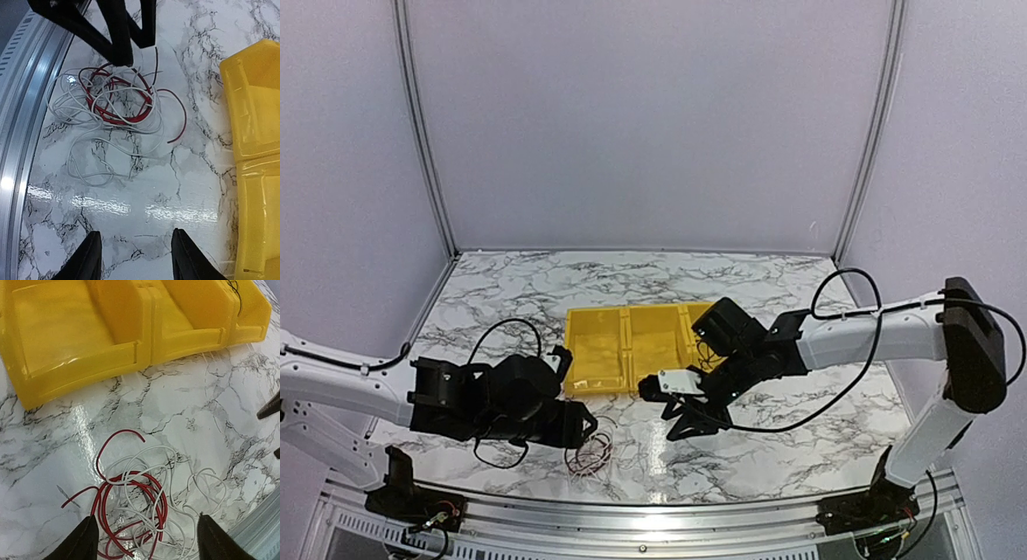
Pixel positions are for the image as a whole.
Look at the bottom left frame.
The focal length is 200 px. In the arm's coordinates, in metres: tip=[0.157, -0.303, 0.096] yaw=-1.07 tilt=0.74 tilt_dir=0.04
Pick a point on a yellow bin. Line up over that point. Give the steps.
Yellow bin: at (72, 332)
Where the gripper would land: (113, 500)
Gap right in the image ~ -0.051 m
Gap up in the image ~ 0.170 m
Image right, in the arm's axes = (cos(yaw), sin(yaw)) = (cos(-1.07), sin(-1.07)) = (0.480, -0.877)
Image up, in the arm's axes = (-sin(yaw), cos(yaw)) = (0.877, 0.480)
Move = gap right * image right + gap up * image up = -0.051 * (0.480, -0.877) + 0.170 * (0.877, 0.480) = (0.125, 0.126) m
New position = tip + move = (0.157, -0.303) + (0.125, 0.126) = (0.282, -0.177) m
Length of the move = sqrt(0.125**2 + 0.126**2) = 0.177 m
Lined up to begin with (within 0.02 m)? 0.177 >= 0.02, so no
